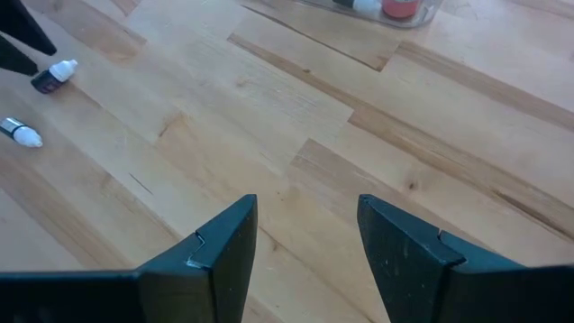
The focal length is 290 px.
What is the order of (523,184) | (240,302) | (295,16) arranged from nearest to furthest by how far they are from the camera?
(240,302), (523,184), (295,16)

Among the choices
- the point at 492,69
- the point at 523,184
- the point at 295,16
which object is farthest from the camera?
the point at 295,16

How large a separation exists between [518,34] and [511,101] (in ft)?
0.22

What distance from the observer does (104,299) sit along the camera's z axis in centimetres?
3.4

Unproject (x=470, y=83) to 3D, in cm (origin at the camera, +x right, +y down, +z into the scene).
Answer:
(16.1, -6.8, 25.6)

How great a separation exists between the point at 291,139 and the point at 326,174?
0.04 m

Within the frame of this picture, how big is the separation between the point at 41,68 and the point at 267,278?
0.35 meters

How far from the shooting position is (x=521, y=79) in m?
0.25

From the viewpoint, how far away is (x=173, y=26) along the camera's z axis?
323 millimetres

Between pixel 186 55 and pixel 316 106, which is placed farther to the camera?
pixel 186 55

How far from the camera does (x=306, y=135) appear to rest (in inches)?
10.39

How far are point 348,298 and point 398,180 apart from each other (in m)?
0.10

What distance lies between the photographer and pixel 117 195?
274 mm

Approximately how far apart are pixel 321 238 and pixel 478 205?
0.411ft

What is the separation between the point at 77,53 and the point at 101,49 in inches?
1.20

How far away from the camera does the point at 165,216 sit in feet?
0.86

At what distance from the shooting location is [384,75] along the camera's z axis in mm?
270

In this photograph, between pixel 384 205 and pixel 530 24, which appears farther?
pixel 530 24

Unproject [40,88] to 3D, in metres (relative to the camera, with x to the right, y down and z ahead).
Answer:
(-0.268, -0.079, 0.316)

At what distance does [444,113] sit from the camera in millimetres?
252

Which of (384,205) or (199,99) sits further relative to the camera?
(199,99)

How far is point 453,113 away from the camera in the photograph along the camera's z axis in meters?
0.25

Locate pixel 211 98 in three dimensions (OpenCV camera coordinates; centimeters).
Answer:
(-7.4, -6.2, 28.9)
